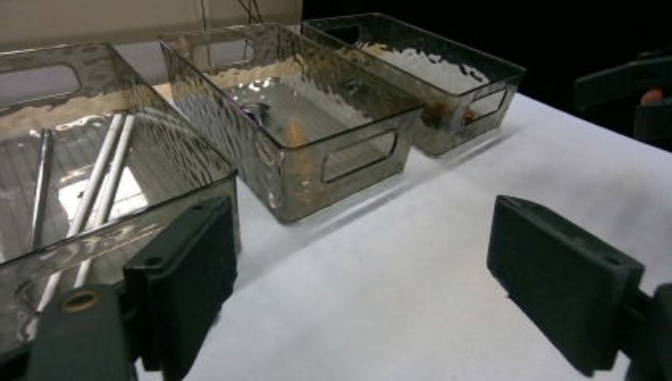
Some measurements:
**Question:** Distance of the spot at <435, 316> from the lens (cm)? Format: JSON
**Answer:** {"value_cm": 23.4}

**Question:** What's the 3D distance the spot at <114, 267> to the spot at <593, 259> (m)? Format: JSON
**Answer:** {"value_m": 0.266}

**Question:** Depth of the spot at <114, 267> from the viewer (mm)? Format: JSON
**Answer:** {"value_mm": 235}

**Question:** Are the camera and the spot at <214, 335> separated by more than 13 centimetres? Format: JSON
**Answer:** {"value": true}

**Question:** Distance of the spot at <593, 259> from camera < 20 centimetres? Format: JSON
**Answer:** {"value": true}

